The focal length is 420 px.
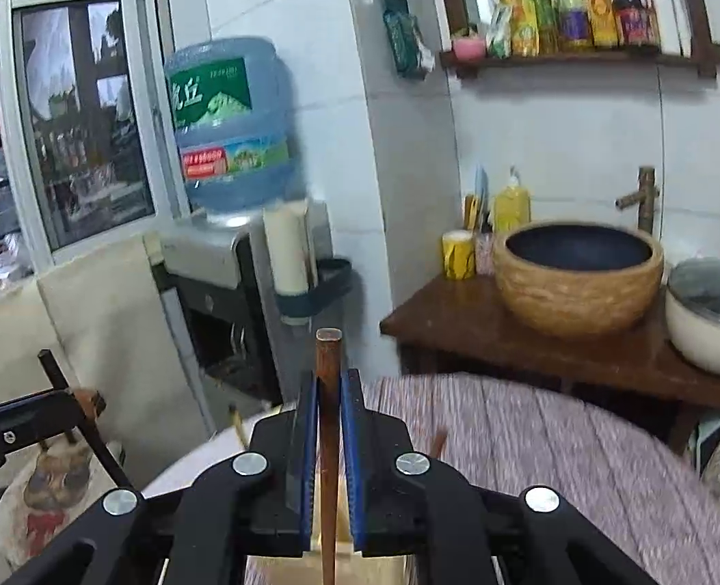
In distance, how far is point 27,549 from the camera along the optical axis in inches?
17.72

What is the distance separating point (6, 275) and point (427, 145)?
1.09 metres

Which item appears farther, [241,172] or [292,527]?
[241,172]

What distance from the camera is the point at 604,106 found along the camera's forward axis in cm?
83.3

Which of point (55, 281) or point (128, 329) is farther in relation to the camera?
point (128, 329)

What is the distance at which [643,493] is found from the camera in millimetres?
392

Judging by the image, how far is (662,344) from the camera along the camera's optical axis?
65.0 centimetres

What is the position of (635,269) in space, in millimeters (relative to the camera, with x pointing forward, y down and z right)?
(637, -35, 496)

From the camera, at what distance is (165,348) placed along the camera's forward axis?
3.408 ft

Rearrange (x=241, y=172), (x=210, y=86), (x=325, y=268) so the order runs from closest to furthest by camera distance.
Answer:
1. (x=210, y=86)
2. (x=241, y=172)
3. (x=325, y=268)

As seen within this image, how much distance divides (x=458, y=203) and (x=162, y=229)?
808 mm

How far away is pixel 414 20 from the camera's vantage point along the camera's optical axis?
2.693 feet

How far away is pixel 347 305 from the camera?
106.6 cm

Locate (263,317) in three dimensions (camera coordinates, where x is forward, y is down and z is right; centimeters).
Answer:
(87.3, 5.3, -20.3)

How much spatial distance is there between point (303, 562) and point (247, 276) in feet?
2.02

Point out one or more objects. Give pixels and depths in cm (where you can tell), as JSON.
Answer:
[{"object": "woven basin", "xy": [576, 276], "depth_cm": 65.7}, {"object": "brown wooden chopstick", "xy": [329, 374]}, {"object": "wooden counter", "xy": [463, 327], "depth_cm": 85.3}, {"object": "purple striped cloth", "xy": [565, 490]}]

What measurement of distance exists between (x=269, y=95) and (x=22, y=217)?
2.055 ft

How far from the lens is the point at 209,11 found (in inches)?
36.96
